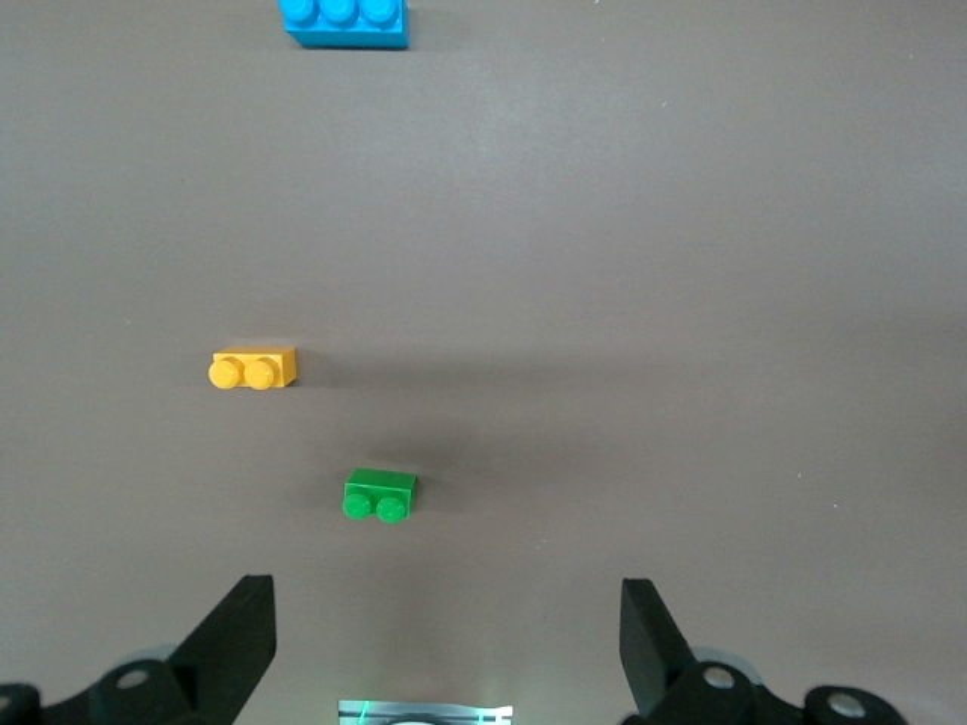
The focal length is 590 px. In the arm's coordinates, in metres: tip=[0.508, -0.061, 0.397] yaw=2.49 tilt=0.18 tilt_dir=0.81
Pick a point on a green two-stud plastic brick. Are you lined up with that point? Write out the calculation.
Green two-stud plastic brick: pixel (384, 494)
Spot straight below the gripper: (484, 323)
Gap right in the image ≈ -0.097 m
Gap up in the image ≈ -0.153 m
Image right, in the arm's axes = (cos(yaw), sin(yaw)) = (cos(2.49), sin(2.49)) = (-0.795, 0.606)
Image up, in the arm's axes = (-sin(yaw), cos(yaw)) = (-0.606, -0.795)
Move = gap right × image right + gap up × image up = -0.097 × (-0.795, 0.606) + (-0.153) × (-0.606, -0.795) = (0.170, 0.063) m
Goal = tip + move = (0.508, -0.061) + (0.170, 0.063) = (0.678, 0.002) m
Distance to move = √(0.170² + 0.063²) = 0.181 m
Lined up (within 0.02 m)? 0.181 ≥ 0.02, so no
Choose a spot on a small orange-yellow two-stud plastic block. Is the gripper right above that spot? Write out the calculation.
Small orange-yellow two-stud plastic block: pixel (260, 369)
Spot straight below the gripper: (484, 323)
Gap right in the image ≈ -0.197 m
Gap up in the image ≈ -0.027 m
Image right, in the arm's axes = (cos(yaw), sin(yaw)) = (cos(2.49), sin(2.49)) = (-0.795, 0.606)
Image up, in the arm's axes = (-sin(yaw), cos(yaw)) = (-0.606, -0.795)
Move = gap right × image right + gap up × image up = -0.197 × (-0.795, 0.606) + (-0.027) × (-0.606, -0.795) = (0.173, -0.098) m
Goal = tip + move = (0.508, -0.061) + (0.173, -0.098) = (0.681, -0.159) m
Distance to move = √(0.173² + (-0.098)²) = 0.199 m
Lined up (within 0.02 m)? 0.199 ≥ 0.02, so no
